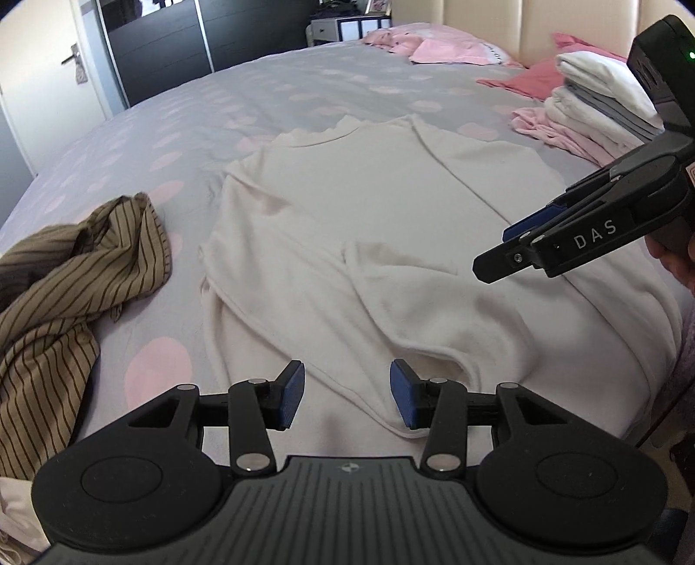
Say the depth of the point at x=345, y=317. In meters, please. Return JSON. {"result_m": 0.244}
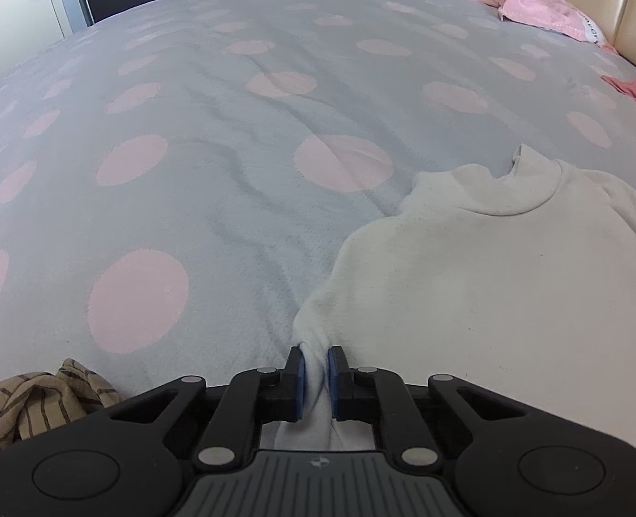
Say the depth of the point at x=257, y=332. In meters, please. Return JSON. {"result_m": 0.179}
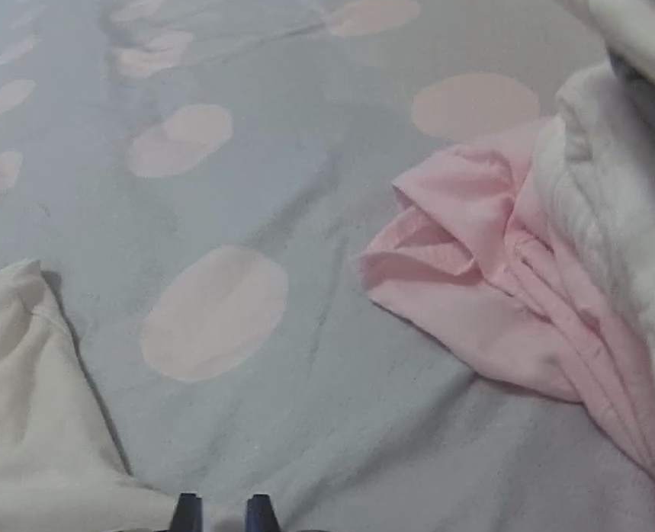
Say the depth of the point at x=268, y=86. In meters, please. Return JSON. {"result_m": 0.367}
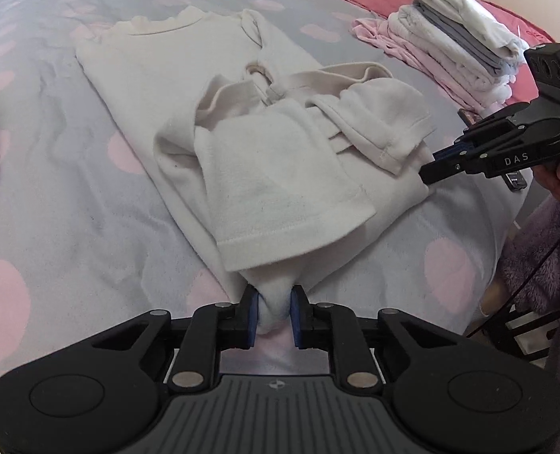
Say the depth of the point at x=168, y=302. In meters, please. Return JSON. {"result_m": 0.164}
